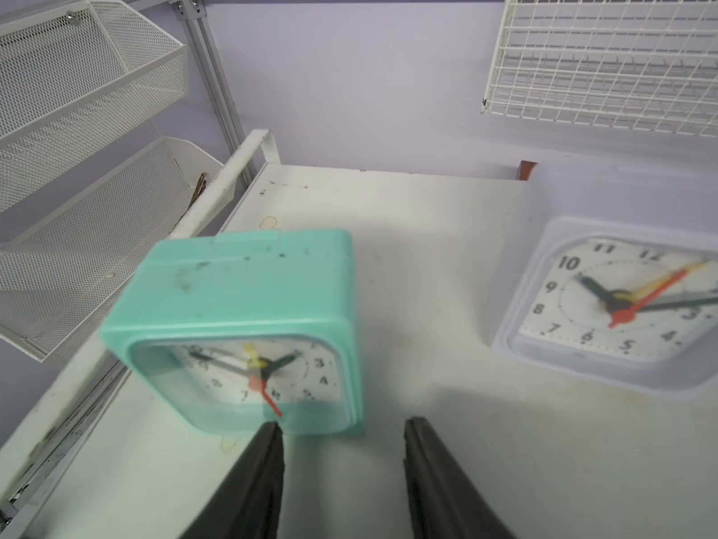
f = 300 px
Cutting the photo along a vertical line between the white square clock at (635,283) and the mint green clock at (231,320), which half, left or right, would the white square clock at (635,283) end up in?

right

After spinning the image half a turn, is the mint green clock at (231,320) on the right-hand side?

yes

